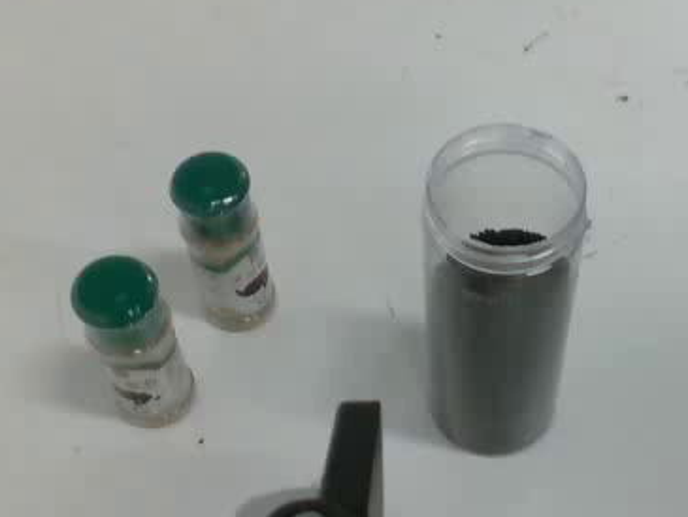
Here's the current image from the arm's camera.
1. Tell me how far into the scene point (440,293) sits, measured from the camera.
roughly 46.2 centimeters
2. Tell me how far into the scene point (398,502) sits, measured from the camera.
roughly 54.6 centimeters
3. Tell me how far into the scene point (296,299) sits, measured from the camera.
roughly 61.6 centimeters
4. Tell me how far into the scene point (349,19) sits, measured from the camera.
roughly 73.1 centimeters
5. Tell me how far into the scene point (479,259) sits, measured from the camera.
roughly 42.5 centimeters
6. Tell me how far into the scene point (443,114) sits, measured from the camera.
roughly 68.2 centimeters
